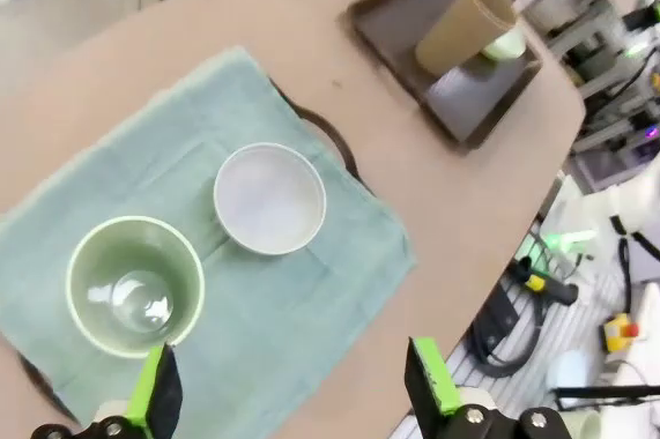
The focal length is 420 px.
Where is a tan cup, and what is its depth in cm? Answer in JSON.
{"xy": [481, 14], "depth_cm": 46.6}
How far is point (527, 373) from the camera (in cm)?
75.0
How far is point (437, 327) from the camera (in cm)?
51.5
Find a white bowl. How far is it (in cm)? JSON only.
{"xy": [269, 193], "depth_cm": 44.7}
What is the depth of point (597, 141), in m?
1.995
